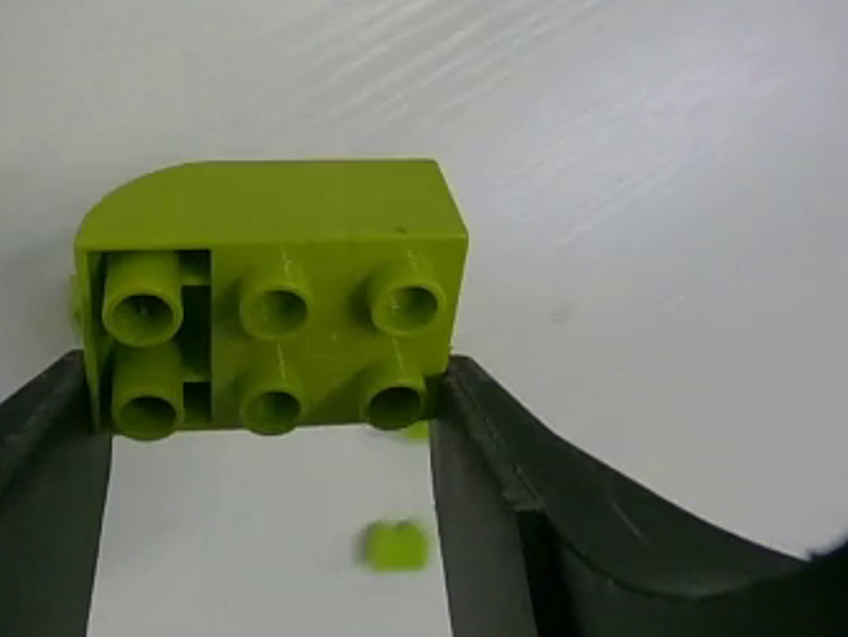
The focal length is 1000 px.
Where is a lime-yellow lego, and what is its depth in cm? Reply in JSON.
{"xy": [268, 299], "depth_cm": 12.0}
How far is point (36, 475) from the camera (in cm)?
10.8
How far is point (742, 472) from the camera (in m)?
0.299
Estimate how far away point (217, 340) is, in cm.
12.2
